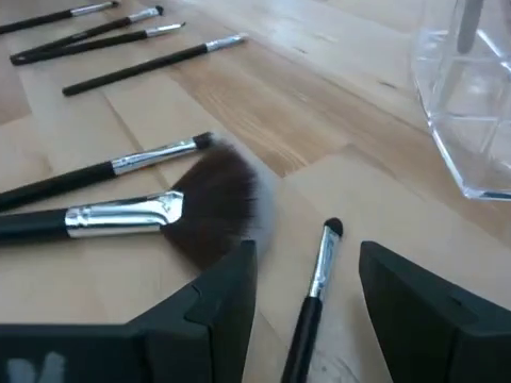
Prompt: Within the frame, could more equal-width items be lined up side by side to the left of the fan-headed brush near (126,217) than to its right?
a) no
b) yes
Response: a

Prompt: Which way should a virtual pan shift the view, left or right, so that the fan-headed brush near (126,217) drifts toward the edge?
a) right
b) left
Response: a

